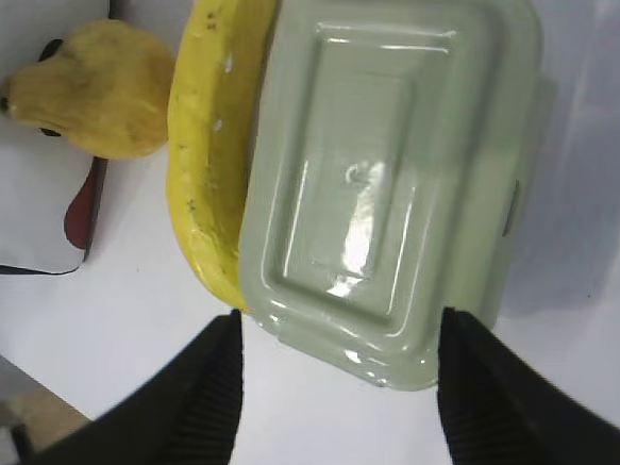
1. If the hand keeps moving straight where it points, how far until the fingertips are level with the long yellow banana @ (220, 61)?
Close to 6.4 inches.
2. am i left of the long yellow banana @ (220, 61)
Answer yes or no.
No
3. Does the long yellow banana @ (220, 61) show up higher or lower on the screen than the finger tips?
In the image, the long yellow banana @ (220, 61) appears higher than the finger tips.
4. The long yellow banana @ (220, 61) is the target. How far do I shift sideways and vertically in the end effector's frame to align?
It's 2.1 inches to the left and 1.8 inches up.
